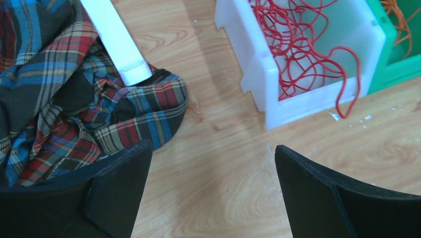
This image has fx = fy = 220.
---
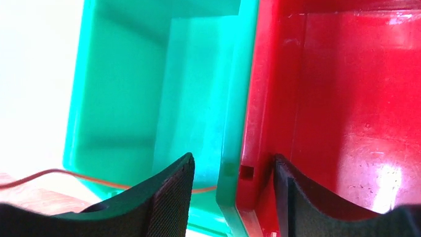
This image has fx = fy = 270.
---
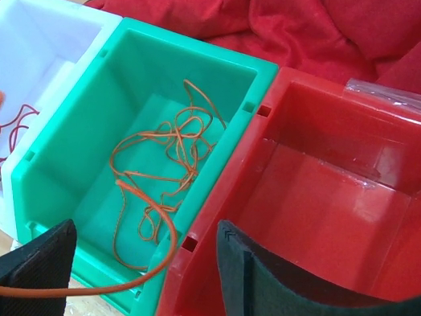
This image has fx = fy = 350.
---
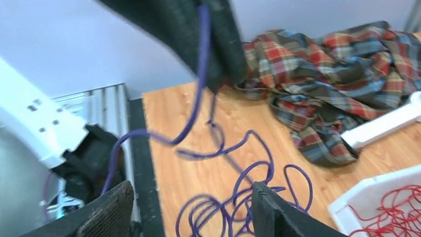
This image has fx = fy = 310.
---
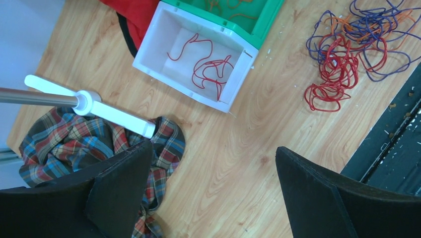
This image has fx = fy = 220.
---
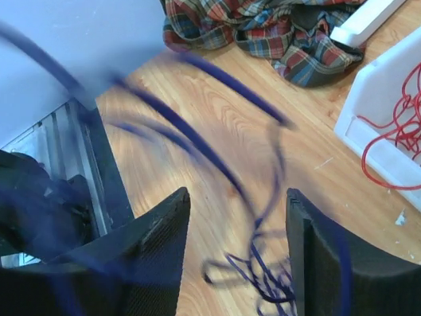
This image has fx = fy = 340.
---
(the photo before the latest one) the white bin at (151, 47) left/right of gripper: left
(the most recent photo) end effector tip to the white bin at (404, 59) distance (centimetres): 23.4
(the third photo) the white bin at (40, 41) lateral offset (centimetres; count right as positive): -11.1
